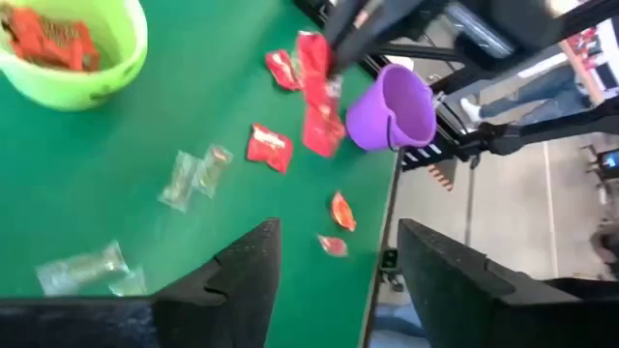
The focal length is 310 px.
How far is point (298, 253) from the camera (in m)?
0.53
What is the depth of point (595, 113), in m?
0.62
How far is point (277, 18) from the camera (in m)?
0.62
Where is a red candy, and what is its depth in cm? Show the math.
Location: (269, 149)
Edges: (249, 140), (290, 156)
Size in pixels = sqrt((290 - 249)**2 + (156 - 140)**2) = 44 px
True size ~ 7.9 cm
Distance = focal length * true size / size in pixels = 310 * 7.9 / 44 = 55.7 cm
